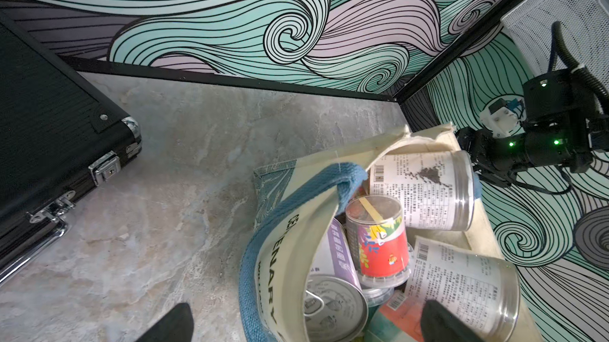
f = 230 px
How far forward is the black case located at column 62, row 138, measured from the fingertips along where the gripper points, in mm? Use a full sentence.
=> The fingertips would come level with the black case located at column 62, row 138 after a forward move of 140 millimetres.
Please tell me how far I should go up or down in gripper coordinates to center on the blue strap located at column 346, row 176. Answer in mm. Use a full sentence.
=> The up/down offset of the blue strap located at column 346, row 176 from the tool axis, in gripper coordinates, is 26 millimetres up.
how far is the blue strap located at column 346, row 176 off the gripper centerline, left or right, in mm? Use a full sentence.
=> The side-to-side move that centers the gripper on the blue strap located at column 346, row 176 is 24 millimetres to the right.
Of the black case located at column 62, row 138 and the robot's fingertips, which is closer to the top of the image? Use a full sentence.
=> The black case located at column 62, row 138 is closer to the top edge than the robot's fingertips.
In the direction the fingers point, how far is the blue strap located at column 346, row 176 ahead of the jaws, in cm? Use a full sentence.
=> Ignoring sideways offset, the blue strap located at column 346, row 176 is ahead of the fingertips along the gripper's axis by 6.2 centimetres.
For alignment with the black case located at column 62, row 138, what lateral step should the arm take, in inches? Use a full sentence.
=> Measured sideways from the fingers, the position of the black case located at column 62, row 138 is 8.8 inches to the left.
